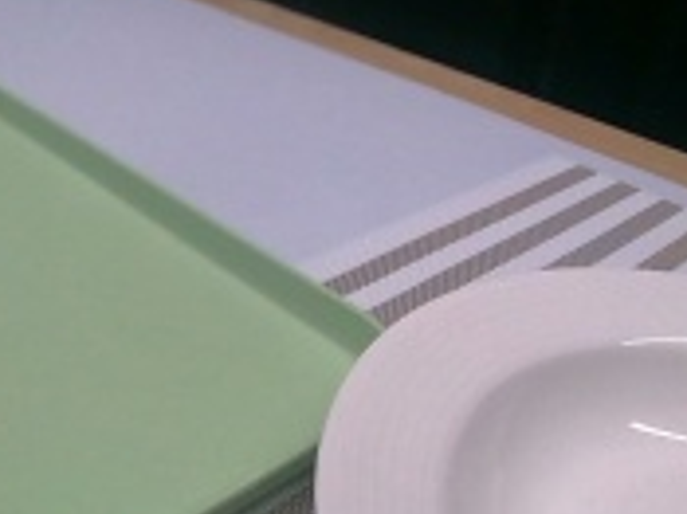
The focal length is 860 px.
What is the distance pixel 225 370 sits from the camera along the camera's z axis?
0.863 ft

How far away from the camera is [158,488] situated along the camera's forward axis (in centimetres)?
21.8

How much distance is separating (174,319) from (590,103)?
170.7cm

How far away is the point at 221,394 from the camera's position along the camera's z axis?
25.3 cm

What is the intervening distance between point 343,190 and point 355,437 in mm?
207

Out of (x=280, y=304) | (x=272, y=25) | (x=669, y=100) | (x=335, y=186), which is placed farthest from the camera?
(x=669, y=100)

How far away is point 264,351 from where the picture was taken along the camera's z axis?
0.896 feet

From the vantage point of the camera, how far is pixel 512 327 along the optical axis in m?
0.25

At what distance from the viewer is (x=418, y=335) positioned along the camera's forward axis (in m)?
0.24

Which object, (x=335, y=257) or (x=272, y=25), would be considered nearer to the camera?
(x=335, y=257)

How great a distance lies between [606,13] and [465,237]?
1.55m

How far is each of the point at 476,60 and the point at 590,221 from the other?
1470mm

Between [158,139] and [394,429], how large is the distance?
25.9cm

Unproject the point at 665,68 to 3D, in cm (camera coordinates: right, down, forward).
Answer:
(65.6, -38.8, 179.4)

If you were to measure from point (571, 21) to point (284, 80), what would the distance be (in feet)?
4.55

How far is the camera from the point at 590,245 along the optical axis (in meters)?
0.37

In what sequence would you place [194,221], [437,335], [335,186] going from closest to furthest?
[437,335] → [194,221] → [335,186]

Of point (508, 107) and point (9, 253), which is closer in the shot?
point (9, 253)

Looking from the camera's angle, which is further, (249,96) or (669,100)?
(669,100)

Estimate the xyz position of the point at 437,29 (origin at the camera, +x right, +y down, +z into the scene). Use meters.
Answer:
(0.192, -0.472, 1.776)

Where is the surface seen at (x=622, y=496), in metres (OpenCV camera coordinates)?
(0.073, 0.063, 0.232)

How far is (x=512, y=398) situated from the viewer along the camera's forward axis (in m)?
0.23

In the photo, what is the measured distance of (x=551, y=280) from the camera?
10.71 inches
